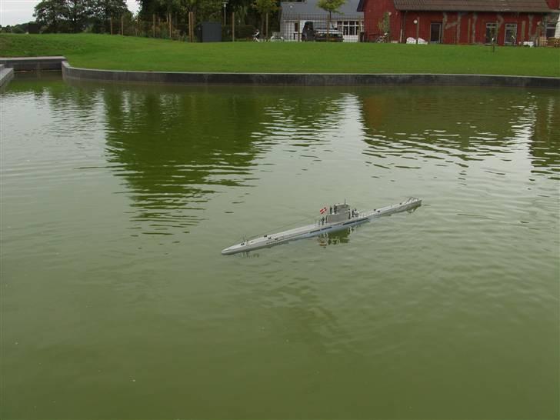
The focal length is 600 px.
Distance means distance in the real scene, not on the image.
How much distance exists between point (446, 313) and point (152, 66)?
3361cm

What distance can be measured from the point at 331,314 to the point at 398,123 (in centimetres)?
1613

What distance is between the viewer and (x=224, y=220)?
480 inches

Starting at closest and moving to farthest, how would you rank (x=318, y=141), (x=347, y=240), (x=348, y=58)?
(x=347, y=240) < (x=318, y=141) < (x=348, y=58)

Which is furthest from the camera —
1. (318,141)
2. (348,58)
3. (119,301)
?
(348,58)

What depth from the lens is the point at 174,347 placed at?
7.73 m

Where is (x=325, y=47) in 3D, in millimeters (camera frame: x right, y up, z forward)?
(3579, 12723, 46812)

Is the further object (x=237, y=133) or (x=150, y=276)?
(x=237, y=133)

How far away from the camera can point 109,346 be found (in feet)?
25.5

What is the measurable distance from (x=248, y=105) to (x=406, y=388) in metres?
22.5

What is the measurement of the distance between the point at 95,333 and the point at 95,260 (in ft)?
8.10

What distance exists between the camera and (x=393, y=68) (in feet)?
127

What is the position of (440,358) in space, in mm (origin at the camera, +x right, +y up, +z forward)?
(2034, -1878, 7590)

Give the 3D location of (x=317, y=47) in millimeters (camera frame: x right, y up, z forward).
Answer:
(2927, 12766, 46969)

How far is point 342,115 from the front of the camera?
25562mm

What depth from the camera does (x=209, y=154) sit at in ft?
58.7

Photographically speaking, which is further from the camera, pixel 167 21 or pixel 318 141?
pixel 167 21

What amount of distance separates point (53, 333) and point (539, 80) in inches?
1360

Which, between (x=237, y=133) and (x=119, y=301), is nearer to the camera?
(x=119, y=301)

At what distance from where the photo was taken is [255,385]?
6980 mm

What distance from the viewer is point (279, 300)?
8.88m

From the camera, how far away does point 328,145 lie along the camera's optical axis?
1962 cm

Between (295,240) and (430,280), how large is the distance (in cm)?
269
